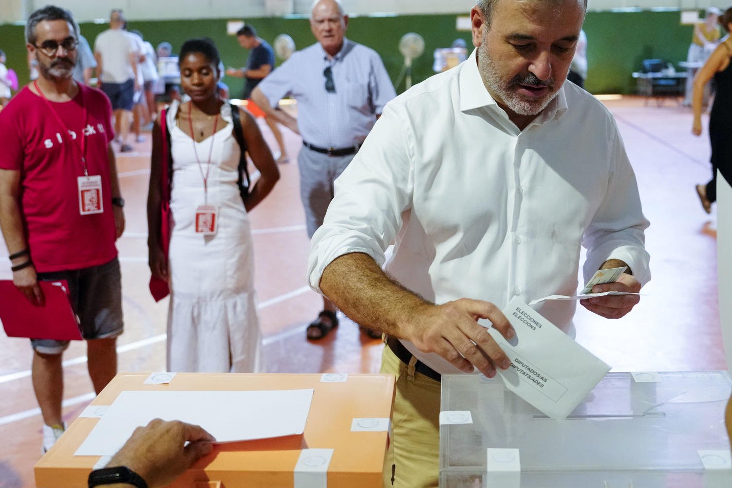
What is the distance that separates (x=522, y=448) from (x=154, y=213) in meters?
3.01

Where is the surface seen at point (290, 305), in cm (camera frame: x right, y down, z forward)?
(-54, 44, 645)

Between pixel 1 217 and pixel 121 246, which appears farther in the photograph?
pixel 121 246

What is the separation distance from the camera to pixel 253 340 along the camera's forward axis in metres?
4.31

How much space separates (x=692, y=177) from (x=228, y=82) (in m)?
13.9

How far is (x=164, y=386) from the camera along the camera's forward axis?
208cm

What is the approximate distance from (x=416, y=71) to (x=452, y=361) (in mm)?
20094

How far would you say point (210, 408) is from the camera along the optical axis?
75.9 inches

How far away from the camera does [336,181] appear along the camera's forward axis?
2.22 meters

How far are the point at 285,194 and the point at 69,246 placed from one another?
6573 millimetres

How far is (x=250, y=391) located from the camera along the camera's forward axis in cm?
203

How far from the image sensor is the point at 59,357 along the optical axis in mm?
4139

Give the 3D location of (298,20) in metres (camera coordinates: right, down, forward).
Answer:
(-1.60, -5.30, 21.12)

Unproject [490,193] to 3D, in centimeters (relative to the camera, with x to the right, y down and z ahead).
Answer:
(31, -13, 223)

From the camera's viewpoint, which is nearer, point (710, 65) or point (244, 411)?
point (244, 411)

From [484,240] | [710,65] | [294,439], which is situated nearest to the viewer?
[294,439]

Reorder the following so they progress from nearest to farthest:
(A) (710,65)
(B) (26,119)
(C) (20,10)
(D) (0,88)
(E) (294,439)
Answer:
(E) (294,439) < (B) (26,119) < (A) (710,65) < (D) (0,88) < (C) (20,10)

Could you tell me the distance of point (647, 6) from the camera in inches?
845

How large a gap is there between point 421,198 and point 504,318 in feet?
2.01

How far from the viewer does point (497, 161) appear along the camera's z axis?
88.5 inches

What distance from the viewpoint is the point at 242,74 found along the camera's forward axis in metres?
13.1

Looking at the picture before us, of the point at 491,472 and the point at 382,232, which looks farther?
the point at 382,232

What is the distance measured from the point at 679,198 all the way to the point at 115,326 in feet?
23.4
